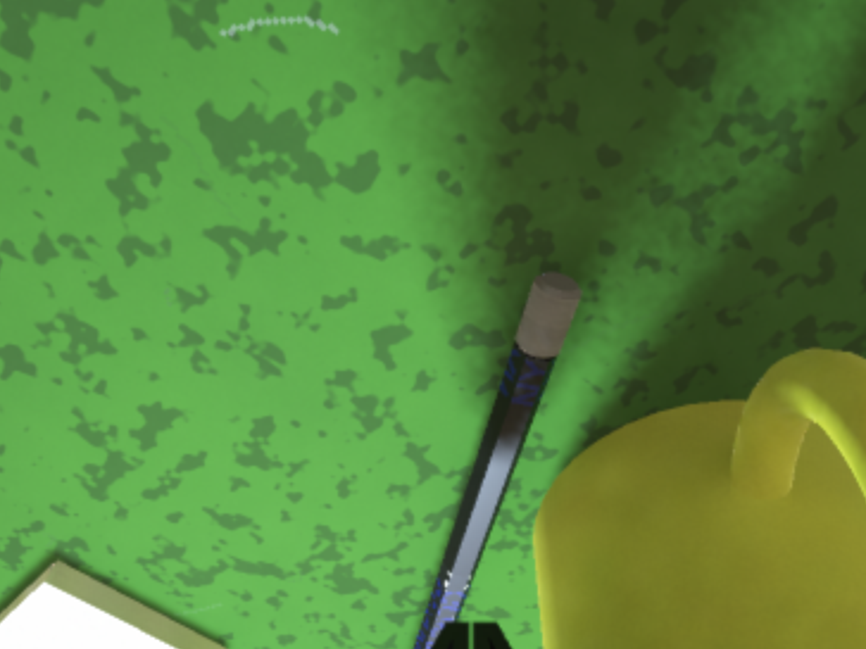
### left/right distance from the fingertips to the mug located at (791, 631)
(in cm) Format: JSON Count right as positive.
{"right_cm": 4.4}

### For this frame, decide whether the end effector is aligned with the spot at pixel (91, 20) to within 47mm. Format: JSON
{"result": false}

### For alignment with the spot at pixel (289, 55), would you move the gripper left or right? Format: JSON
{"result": "left"}

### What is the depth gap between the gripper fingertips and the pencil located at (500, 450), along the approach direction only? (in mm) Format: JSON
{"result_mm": 25}

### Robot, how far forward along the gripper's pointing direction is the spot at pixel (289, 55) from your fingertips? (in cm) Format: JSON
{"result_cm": 1.1}

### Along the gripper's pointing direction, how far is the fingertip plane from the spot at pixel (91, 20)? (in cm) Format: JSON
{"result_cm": 0.9}

